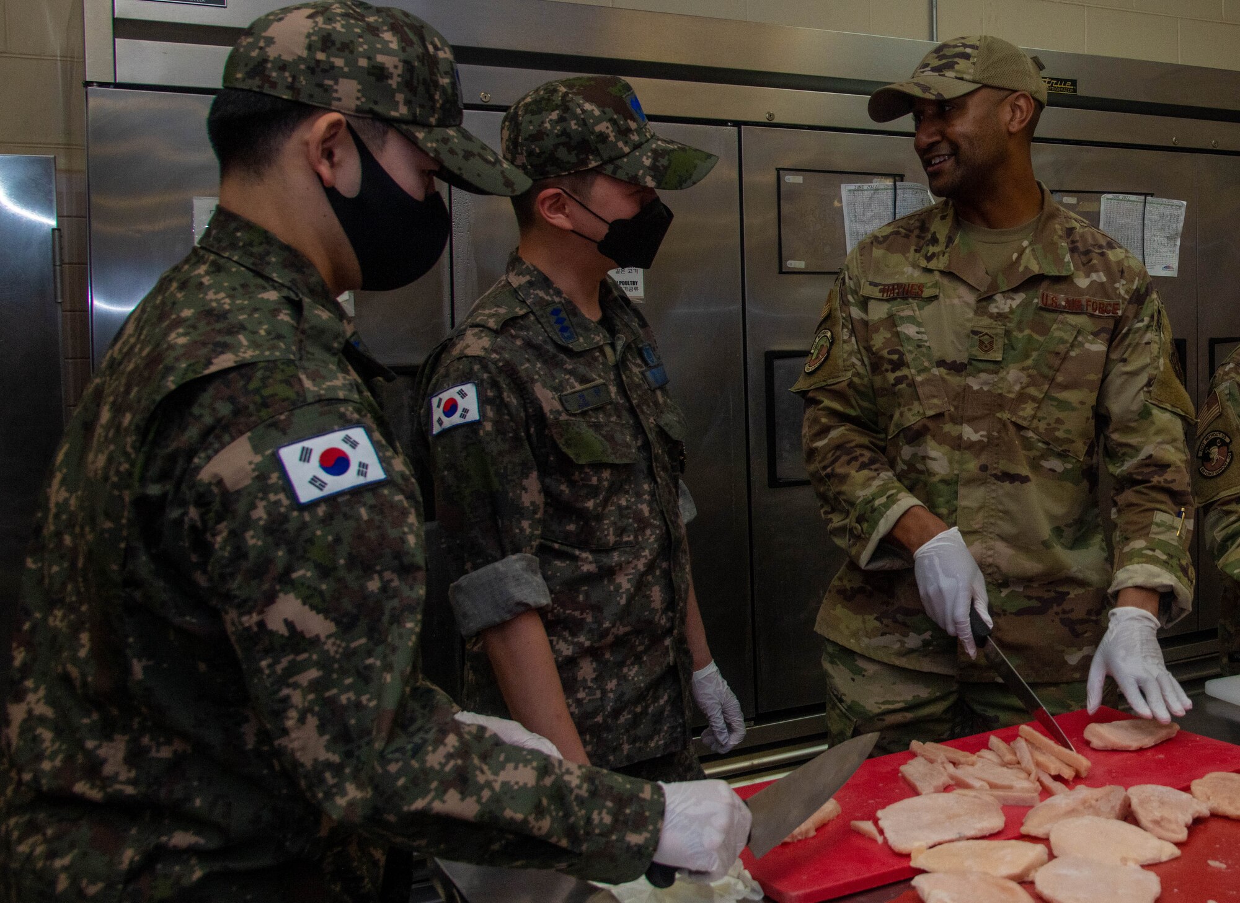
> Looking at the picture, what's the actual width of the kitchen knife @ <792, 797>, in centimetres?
4.8cm
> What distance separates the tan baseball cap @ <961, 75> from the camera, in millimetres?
2068mm
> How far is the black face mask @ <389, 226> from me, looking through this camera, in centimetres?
140.3cm
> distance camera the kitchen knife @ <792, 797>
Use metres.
1.516m
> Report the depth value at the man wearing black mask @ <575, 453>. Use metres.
1.806m
